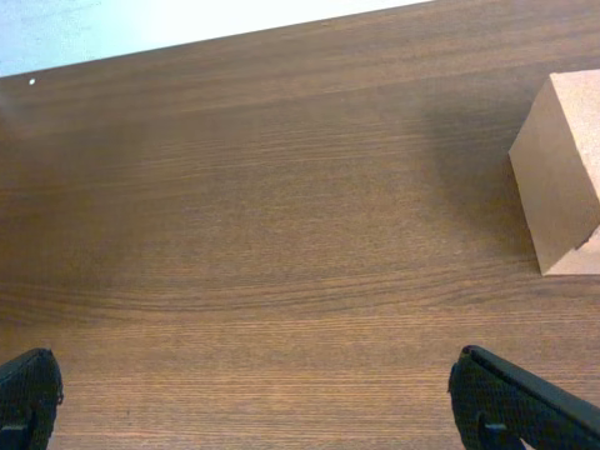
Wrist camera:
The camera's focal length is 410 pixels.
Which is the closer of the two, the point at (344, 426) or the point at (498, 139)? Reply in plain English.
The point at (344, 426).

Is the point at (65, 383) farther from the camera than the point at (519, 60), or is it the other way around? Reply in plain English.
The point at (519, 60) is farther.

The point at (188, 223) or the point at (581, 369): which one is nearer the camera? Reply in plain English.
The point at (581, 369) is nearer the lens.

